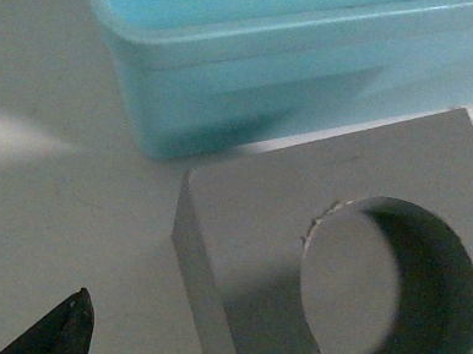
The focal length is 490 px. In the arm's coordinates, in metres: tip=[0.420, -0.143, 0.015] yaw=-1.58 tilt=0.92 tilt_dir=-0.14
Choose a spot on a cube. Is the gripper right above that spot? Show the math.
Cube: pixel (250, 274)
Where the gripper would land: (262, 308)
Error right in the picture ≈ -0.003 m
Error up in the picture ≈ 0.008 m
Picture right, in the arm's axes = (cos(yaw), sin(yaw)) = (cos(-1.58), sin(-1.58)) = (-0.009, -1.000)
Picture up, in the arm's axes = (-sin(yaw), cos(yaw)) = (1.000, -0.009)
Move = error right × picture right + error up × picture up = -0.003 × (-0.009, -1.000) + 0.008 × (1.000, -0.009) = (0.008, 0.003) m
Goal = tip + move = (0.420, -0.143) + (0.008, 0.003) = (0.428, -0.140) m
Distance to move = √(0.008² + 0.003²) = 0.009 m
Lined up (within 0.02 m)? 0.009 < 0.02, so yes
